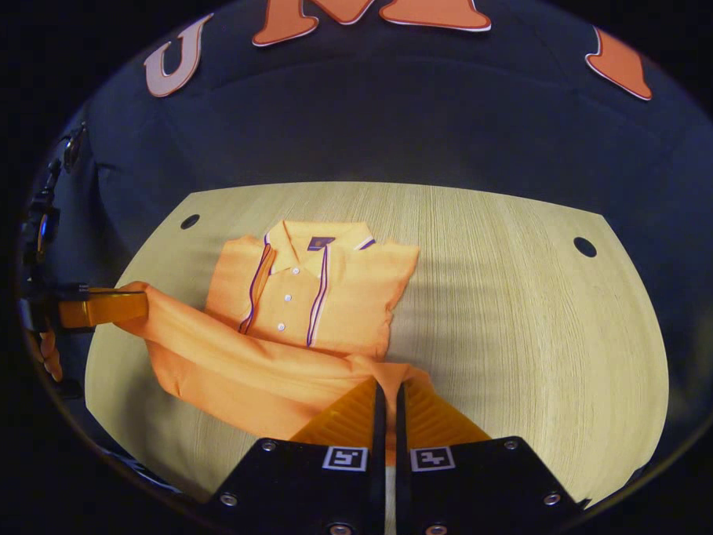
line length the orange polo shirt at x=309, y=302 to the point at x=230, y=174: 46.5 cm.
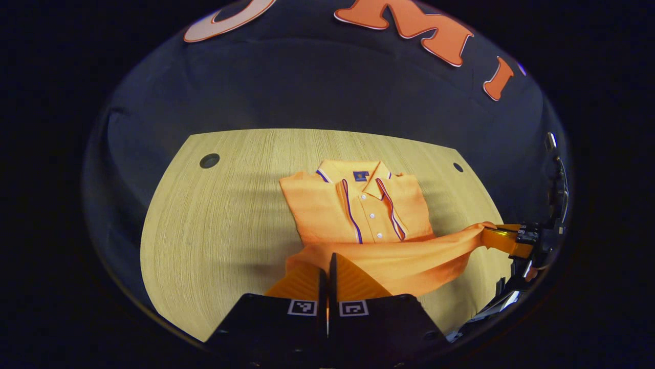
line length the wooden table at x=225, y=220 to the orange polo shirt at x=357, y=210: 25.5 cm.
